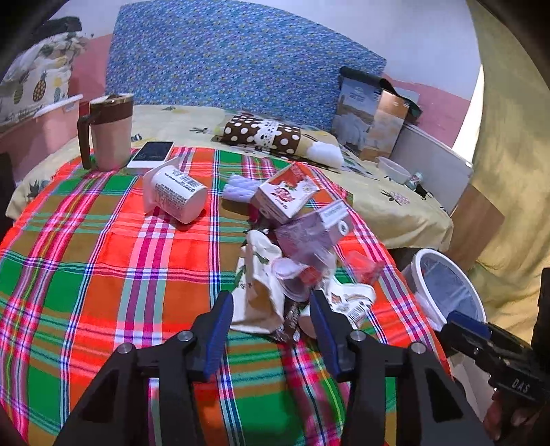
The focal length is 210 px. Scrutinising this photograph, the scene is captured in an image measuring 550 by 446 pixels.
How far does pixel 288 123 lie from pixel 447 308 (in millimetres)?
1333

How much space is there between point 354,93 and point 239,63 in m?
0.75

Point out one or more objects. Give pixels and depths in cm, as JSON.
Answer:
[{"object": "plaid cloth", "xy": [103, 261], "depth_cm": 16.3}, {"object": "white tub", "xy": [177, 194], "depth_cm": 20.5}, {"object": "phone", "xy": [153, 154], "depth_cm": 33.1}, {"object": "purple carton", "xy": [316, 230], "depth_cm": 19.4}, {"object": "cardboard box", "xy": [371, 113], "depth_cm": 97.8}, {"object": "polka-dot pillow", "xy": [265, 134], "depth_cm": 70.0}]

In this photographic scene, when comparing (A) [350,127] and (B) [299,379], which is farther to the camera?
(A) [350,127]

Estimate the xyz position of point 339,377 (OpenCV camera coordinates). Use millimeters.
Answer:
(24, 49, 61)

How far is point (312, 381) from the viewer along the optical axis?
140mm

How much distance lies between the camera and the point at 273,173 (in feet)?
1.25

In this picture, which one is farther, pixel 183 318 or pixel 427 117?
pixel 427 117

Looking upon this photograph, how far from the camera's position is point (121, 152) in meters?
0.28

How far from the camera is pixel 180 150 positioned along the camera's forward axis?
390 mm

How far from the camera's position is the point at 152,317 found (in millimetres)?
146

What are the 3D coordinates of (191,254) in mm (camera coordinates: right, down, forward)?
(-83, 14, 208)

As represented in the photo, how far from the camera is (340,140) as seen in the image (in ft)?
4.30

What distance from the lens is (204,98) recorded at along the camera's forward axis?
107.0cm

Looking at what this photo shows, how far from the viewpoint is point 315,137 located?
0.78 meters

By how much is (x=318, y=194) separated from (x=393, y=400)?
34.1 cm

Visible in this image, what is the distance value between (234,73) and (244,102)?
0.730 ft

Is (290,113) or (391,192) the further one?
(290,113)
